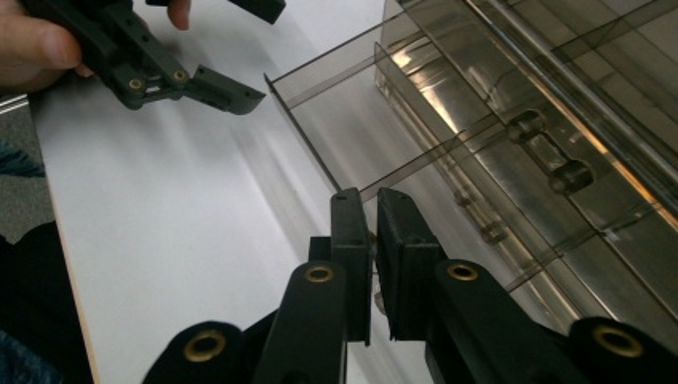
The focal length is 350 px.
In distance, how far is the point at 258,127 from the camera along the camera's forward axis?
0.782 ft

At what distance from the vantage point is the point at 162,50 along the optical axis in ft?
0.597

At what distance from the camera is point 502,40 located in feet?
0.432

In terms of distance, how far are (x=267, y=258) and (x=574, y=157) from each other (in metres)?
0.158

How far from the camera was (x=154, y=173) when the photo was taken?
0.225 meters

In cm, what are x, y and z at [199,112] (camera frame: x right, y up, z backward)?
(-9.8, 5.5, -24.3)

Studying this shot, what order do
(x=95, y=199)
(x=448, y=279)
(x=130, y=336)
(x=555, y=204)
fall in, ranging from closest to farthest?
(x=448, y=279) < (x=555, y=204) < (x=130, y=336) < (x=95, y=199)

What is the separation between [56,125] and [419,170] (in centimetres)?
25.1

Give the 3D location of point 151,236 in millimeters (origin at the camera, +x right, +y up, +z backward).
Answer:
(-113, -27, -209)

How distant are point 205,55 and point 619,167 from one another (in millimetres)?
264

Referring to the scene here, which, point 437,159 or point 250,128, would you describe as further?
point 250,128

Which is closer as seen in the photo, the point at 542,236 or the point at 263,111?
the point at 542,236

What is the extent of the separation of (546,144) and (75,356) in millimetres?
336

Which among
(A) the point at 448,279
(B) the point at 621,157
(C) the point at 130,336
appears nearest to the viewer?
(A) the point at 448,279

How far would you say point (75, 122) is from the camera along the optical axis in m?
0.241

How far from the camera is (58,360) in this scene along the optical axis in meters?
0.257

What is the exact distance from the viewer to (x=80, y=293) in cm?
19.7

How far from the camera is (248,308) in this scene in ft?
0.631

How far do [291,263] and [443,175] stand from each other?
107 millimetres

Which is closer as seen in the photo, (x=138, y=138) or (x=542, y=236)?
(x=542, y=236)

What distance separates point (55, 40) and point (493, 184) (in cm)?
22.2

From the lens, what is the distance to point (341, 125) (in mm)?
238

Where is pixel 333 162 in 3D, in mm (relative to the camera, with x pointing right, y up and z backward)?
(-3, 19, -227)
